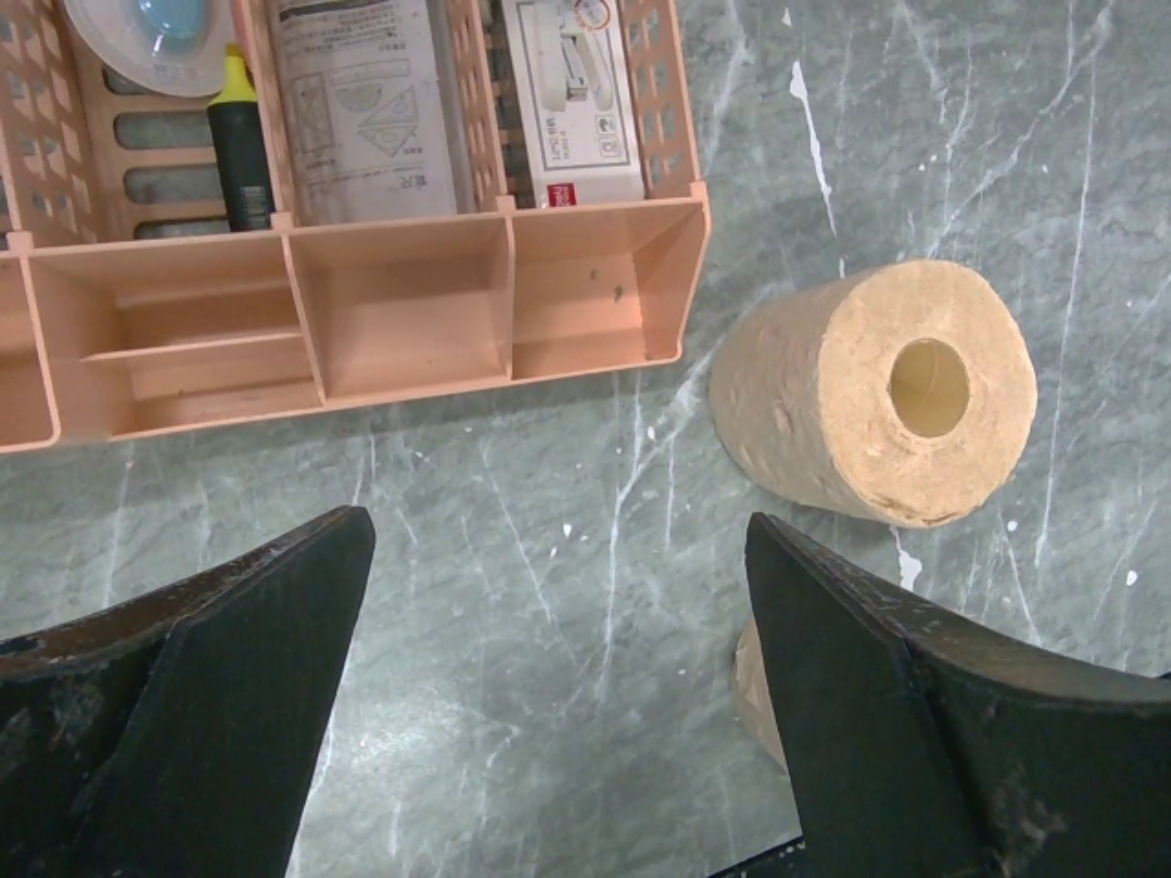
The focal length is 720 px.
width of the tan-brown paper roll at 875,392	14.1 cm
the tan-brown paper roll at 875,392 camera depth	29.2 cm
